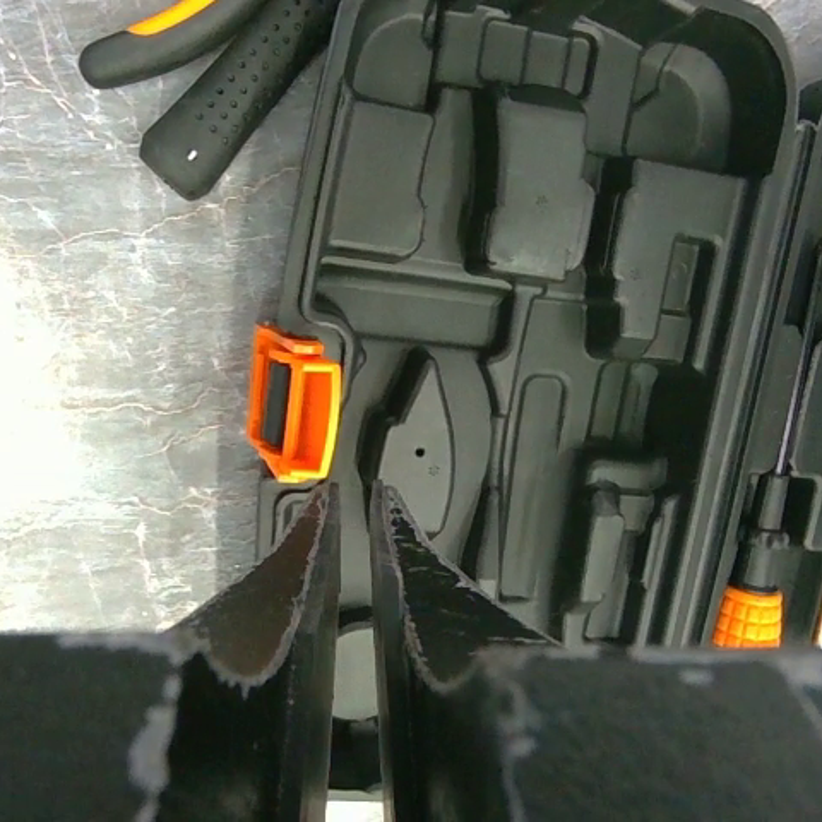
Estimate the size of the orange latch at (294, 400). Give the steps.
Physical size: about 3.8 cm
Edge pixels: (289, 482), (299, 337)
Apparent size = sqrt((299 - 289)^2 + (482 - 337)^2) = 145 px
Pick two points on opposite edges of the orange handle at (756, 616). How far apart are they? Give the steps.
Physical size: about 2.2 cm
Edge pixels: (718, 616), (781, 616)
Apparent size = 781 - 718 = 63 px
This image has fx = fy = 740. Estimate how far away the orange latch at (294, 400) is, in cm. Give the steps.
Depth = focal length * physical size / apparent size = 740 * 3.8 / 145 = 19.4 cm
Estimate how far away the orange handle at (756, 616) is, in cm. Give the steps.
Depth = focal length * physical size / apparent size = 740 * 2.2 / 63 = 25.8 cm
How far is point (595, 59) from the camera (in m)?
0.222
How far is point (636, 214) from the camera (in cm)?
22.1
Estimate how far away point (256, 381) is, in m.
0.206
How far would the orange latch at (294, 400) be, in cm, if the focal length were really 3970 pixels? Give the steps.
Depth = focal length * physical size / apparent size = 3970 * 3.8 / 145 = 104.0 cm
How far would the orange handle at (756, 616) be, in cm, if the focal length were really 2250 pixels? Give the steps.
Depth = focal length * physical size / apparent size = 2250 * 2.2 / 63 = 78.6 cm
